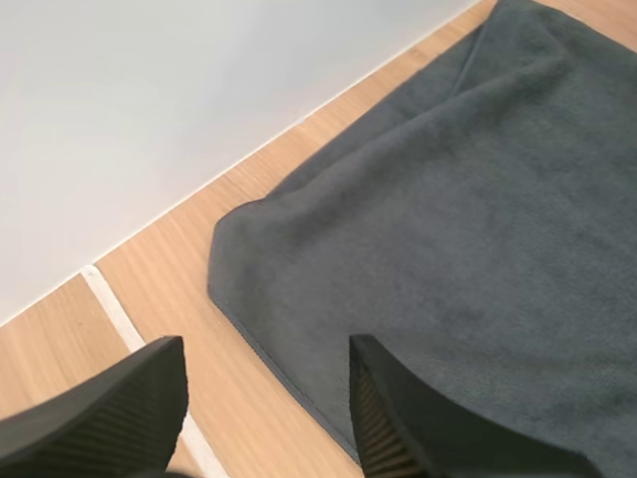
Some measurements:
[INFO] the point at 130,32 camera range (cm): 21.0
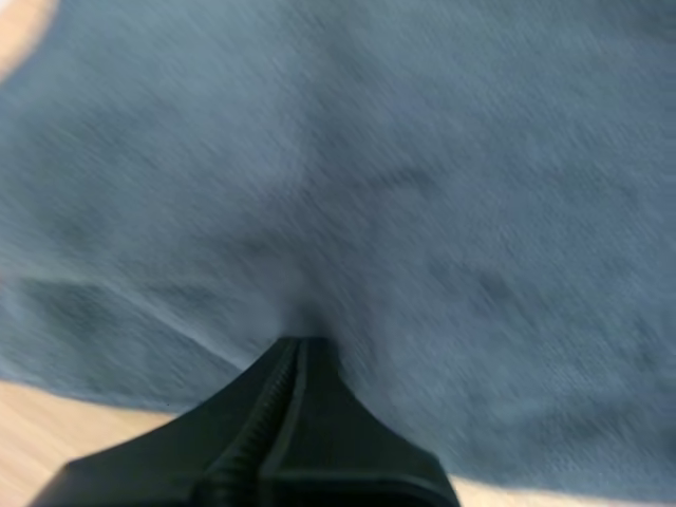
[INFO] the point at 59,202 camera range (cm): 12.1
